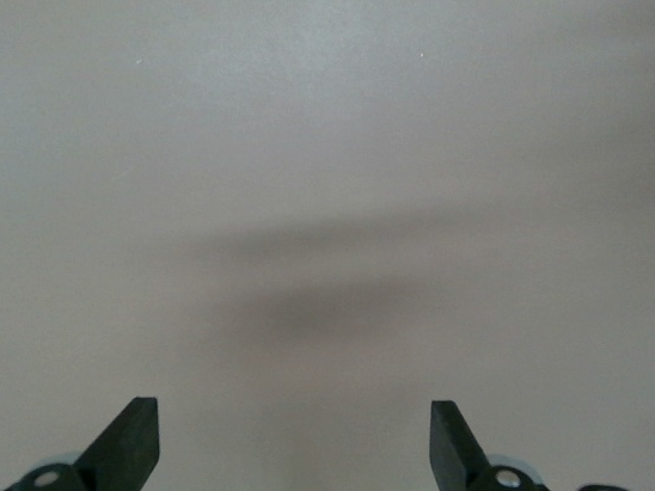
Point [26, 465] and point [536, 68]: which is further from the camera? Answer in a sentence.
Point [26, 465] is the farther one.

